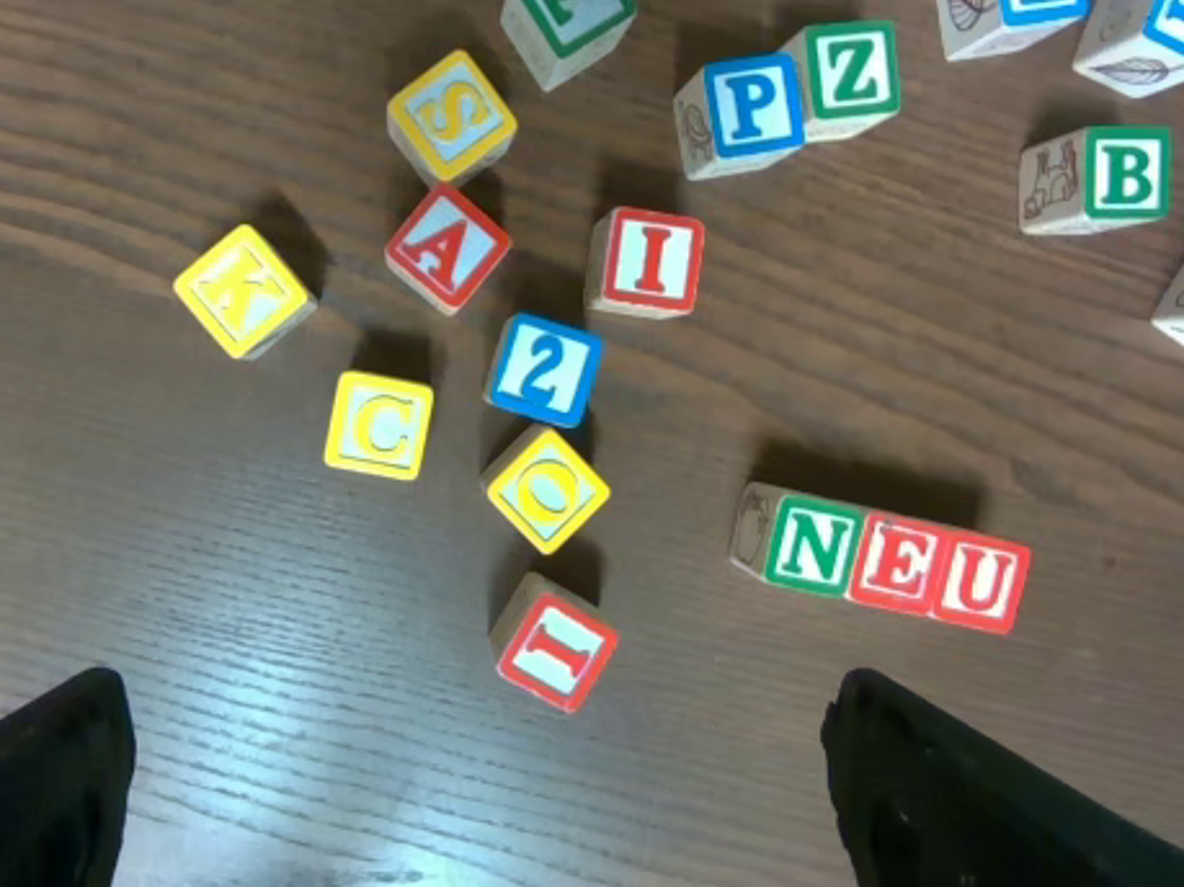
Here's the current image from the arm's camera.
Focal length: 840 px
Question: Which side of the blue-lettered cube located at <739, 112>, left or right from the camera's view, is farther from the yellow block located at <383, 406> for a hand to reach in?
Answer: Right.

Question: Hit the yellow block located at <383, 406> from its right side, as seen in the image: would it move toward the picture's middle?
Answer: No.

